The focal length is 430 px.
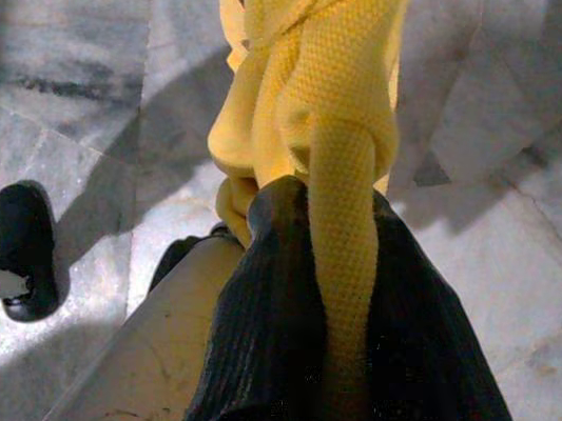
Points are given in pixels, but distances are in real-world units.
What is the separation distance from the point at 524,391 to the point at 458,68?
1.667ft

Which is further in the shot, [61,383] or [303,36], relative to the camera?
[61,383]

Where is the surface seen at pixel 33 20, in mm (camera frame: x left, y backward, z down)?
(343, -579, -264)

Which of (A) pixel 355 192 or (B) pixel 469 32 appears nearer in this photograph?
(A) pixel 355 192

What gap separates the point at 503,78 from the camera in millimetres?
612

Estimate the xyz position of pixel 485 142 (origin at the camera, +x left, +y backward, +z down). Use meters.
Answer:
(-0.307, -0.627, -0.102)

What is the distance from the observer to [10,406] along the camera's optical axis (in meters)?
0.63

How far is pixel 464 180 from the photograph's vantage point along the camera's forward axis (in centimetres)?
63.4

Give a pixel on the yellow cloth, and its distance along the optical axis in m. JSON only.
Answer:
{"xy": [309, 83], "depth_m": 0.066}

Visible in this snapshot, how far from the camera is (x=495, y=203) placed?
640 millimetres

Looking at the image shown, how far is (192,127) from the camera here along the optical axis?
598mm

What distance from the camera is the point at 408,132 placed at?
0.62 m

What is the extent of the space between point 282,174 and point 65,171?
0.59 meters

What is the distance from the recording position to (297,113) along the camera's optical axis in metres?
0.07

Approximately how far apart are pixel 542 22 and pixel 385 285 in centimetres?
71.4

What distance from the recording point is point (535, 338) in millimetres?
660

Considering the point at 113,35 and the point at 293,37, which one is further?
the point at 113,35

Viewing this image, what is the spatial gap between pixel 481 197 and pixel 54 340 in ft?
2.17
